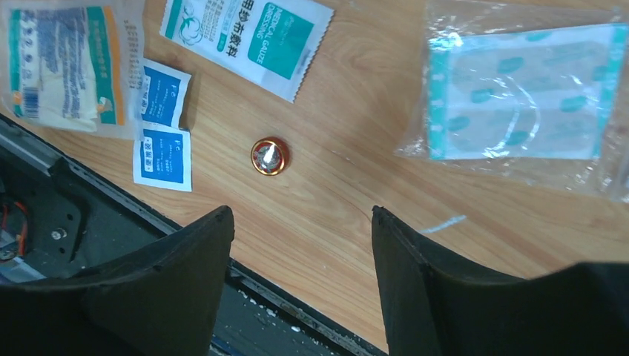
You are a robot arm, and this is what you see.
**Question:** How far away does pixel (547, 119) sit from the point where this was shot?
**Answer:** ~16.8 centimetres

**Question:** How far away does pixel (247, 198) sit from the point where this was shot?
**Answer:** ~23.4 centimetres

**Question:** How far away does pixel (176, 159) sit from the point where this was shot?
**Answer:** ~23.7 centimetres

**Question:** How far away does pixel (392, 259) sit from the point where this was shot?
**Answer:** ~10.4 centimetres

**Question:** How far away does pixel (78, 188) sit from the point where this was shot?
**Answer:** ~27.3 centimetres

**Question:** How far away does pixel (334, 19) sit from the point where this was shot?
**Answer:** ~18.5 centimetres

